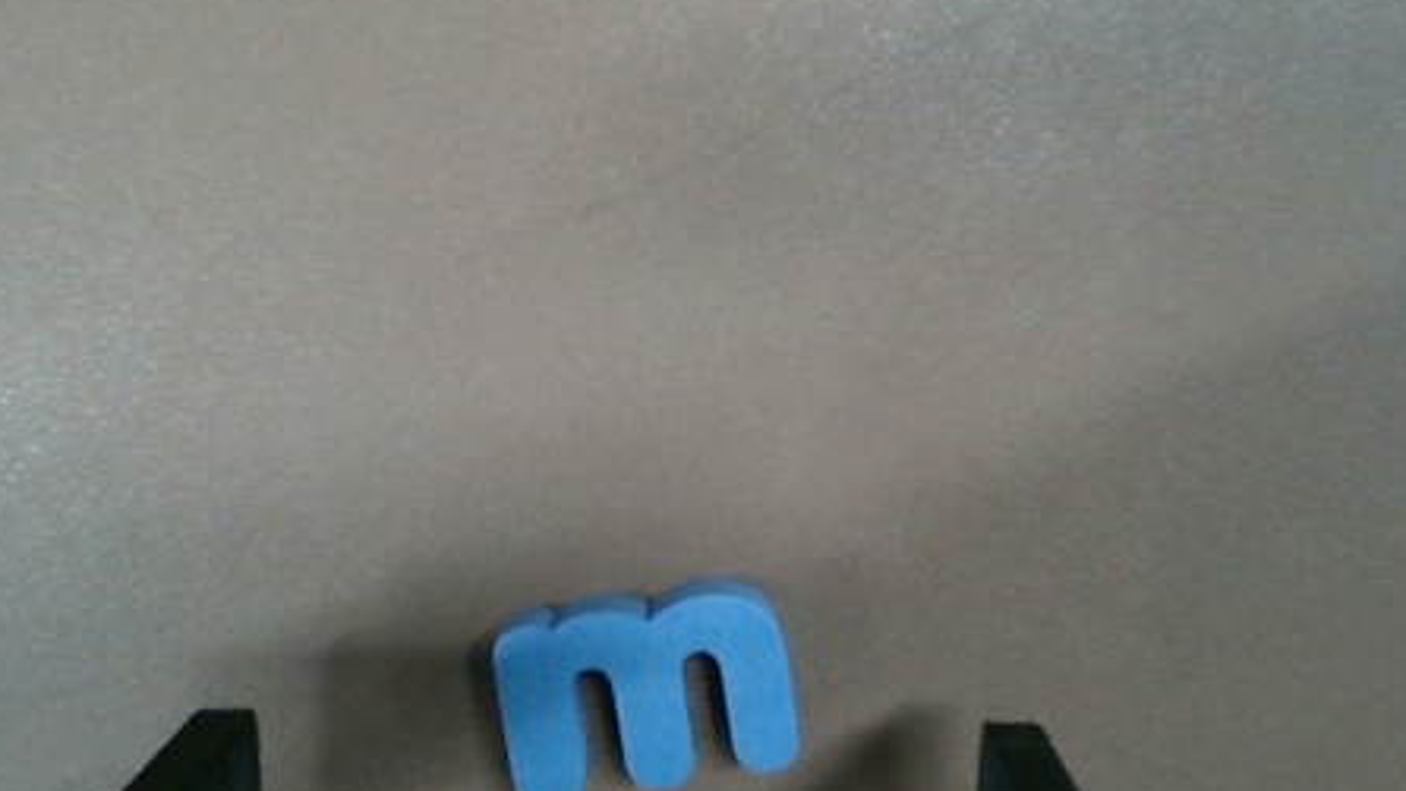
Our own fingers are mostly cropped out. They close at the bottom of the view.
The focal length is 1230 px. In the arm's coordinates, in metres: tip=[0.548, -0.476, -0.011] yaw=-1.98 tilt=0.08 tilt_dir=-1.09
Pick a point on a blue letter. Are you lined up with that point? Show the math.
Blue letter: at (619, 638)
Going straight down, the gripper lands at: (620, 781)
Error right in the picture ≈ 0.001 m
Error up in the picture ≈ 0.023 m
Picture right, in the arm's axes = (cos(yaw), sin(yaw)) = (cos(-1.98), sin(-1.98)) = (-0.398, -0.917)
Picture up, in the arm's axes = (-sin(yaw), cos(yaw)) = (0.917, -0.398)
Move = error right × picture right + error up × picture up = 0.001 × (-0.398, -0.917) + 0.023 × (0.917, -0.398) = (0.021, -0.010) m
New position = tip + move = (0.548, -0.476) + (0.021, -0.010) = (0.569, -0.486) m
Distance to move = √(0.021² + (-0.010)²) = 0.023 m
Lined up (within 0.02 m)? 0.023 ≥ 0.02, so no
